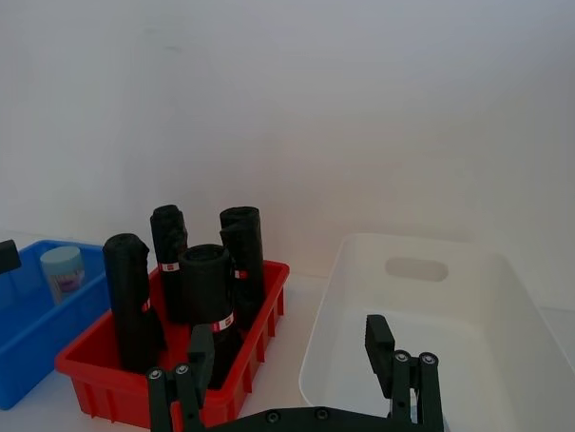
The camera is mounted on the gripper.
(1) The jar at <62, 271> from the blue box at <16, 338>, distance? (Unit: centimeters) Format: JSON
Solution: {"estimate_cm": 13.7}
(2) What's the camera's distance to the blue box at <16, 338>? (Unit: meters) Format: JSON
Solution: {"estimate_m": 0.375}
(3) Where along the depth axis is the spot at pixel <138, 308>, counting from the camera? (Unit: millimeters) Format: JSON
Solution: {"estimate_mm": 381}
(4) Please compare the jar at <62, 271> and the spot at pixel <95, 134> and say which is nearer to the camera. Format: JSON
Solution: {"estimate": "jar at <62, 271>"}
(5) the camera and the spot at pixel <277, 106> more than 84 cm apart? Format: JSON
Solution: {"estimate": false}
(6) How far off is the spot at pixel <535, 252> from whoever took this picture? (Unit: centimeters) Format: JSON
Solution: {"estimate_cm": 51.1}
